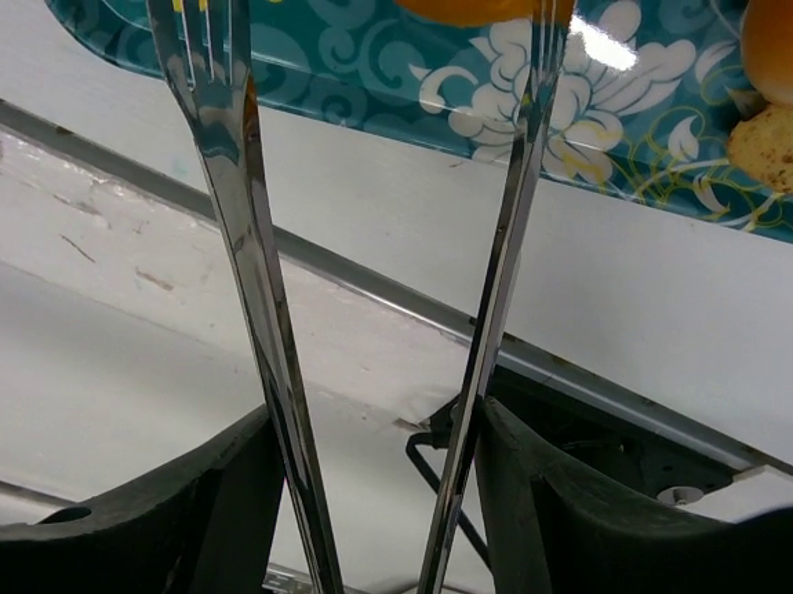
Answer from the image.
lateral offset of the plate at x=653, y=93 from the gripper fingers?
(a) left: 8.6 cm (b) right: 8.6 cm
(b)

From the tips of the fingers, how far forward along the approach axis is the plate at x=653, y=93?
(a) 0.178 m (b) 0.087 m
(b)

